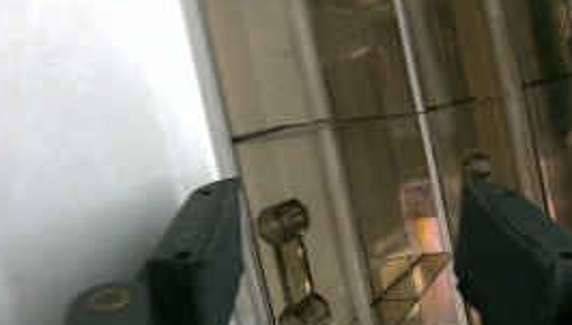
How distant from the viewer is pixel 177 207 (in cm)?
10.8

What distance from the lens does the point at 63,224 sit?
0.084 meters

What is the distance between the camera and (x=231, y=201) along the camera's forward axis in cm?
8.5

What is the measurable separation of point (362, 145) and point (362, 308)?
0.064 metres

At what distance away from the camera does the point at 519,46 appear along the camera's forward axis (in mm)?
152

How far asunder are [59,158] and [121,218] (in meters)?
0.017

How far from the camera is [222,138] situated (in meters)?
0.127

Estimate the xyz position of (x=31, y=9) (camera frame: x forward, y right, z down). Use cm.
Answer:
(8.8, -4.6, -2.8)

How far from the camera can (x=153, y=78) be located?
0.361 feet

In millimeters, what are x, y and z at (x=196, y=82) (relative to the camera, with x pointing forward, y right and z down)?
(122, -23, -20)

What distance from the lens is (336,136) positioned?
0.185 meters

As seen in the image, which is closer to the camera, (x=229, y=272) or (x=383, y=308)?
(x=229, y=272)

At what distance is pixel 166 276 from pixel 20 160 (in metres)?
0.036

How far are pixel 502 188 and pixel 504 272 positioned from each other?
0.068ft

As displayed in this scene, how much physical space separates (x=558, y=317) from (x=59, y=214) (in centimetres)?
8.4

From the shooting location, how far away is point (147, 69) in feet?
0.357

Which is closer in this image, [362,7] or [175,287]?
[175,287]

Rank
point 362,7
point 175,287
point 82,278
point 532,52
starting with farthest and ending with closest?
point 362,7 → point 532,52 → point 82,278 → point 175,287

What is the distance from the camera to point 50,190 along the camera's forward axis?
84mm

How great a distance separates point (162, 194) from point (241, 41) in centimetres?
5.7

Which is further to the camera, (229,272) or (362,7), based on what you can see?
(362,7)

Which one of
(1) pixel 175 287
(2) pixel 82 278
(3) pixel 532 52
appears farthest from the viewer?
(3) pixel 532 52

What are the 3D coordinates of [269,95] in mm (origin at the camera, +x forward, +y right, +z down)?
(149, -5, -21)
